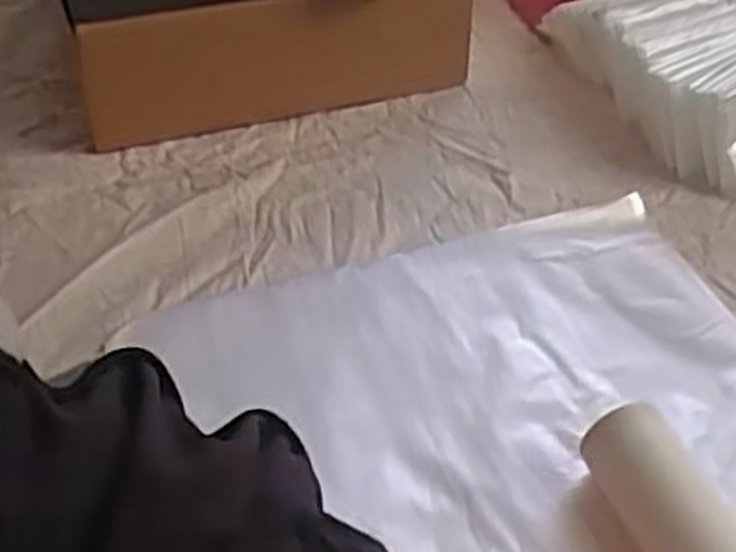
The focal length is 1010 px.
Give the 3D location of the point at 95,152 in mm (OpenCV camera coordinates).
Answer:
(-172, -79, 637)

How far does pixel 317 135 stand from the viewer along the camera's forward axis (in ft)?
2.119

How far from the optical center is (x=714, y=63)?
608 mm

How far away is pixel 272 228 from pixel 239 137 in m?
0.087

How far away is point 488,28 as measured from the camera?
746 millimetres

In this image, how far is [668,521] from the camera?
0.410 metres

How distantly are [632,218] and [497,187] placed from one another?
0.082m

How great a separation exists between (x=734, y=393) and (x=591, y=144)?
21.3 cm

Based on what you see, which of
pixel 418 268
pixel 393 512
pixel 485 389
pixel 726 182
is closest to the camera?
pixel 393 512

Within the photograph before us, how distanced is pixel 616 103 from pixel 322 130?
194mm

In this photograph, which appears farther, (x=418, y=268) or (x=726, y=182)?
(x=726, y=182)

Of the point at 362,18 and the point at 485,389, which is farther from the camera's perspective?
the point at 362,18

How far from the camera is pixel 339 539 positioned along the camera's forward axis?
292 mm

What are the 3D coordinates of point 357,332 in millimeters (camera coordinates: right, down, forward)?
(-5, 27, 501)

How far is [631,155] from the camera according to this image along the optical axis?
638mm

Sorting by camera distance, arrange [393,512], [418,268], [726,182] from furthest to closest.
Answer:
1. [726,182]
2. [418,268]
3. [393,512]

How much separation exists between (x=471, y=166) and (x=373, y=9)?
0.379 feet

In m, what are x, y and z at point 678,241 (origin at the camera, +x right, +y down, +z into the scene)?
(0.177, -0.020, 0.577)

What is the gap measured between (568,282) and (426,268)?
75 mm

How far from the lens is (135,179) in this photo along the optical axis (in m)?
0.615

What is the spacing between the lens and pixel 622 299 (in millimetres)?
533

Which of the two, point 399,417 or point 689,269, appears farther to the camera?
point 689,269

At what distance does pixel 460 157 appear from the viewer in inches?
24.80
